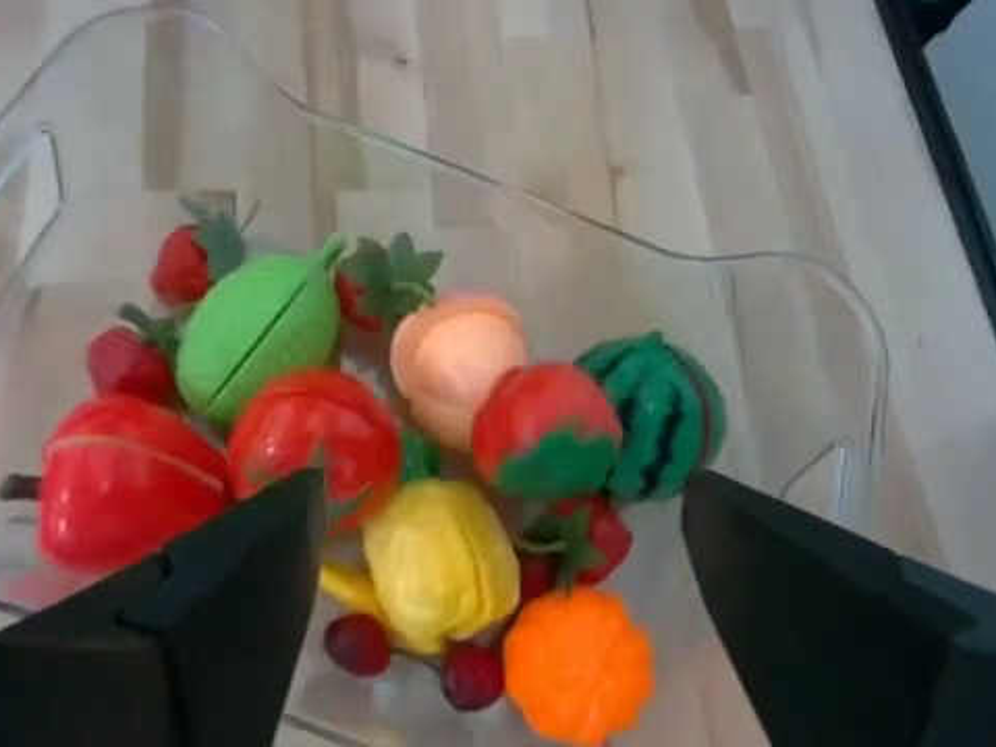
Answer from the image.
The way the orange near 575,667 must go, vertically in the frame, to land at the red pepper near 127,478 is up.
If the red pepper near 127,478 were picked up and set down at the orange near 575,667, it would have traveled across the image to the right.
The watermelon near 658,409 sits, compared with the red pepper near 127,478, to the right in the photo.
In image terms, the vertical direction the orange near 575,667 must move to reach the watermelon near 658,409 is up.
